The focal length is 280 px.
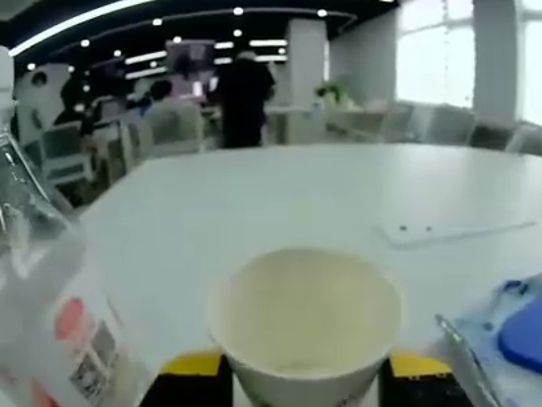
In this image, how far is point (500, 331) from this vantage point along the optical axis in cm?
13.1

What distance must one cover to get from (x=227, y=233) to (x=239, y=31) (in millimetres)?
6132

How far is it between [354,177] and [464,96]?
315.1cm

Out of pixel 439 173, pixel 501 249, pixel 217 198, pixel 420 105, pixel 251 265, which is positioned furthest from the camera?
pixel 420 105

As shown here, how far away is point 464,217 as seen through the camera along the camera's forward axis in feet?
1.074

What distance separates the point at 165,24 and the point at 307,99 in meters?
3.158

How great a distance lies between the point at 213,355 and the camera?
92 millimetres

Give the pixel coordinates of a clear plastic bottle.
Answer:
[20,266]

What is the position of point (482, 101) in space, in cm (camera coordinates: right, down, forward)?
(218.6, -115.8, 223.5)

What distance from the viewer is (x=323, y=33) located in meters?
4.839

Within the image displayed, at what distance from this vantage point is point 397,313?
80 mm

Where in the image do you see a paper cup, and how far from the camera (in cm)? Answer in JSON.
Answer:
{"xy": [304, 333], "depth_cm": 10.8}

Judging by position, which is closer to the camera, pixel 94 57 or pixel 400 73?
pixel 400 73

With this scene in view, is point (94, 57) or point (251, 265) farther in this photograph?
point (94, 57)

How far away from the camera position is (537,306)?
0.452 ft

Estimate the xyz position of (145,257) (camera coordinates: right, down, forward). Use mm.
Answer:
(-137, 55, 280)

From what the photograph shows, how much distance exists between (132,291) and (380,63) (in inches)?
204.17

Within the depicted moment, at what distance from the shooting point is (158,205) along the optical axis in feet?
1.397

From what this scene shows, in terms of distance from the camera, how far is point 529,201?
0.378 m
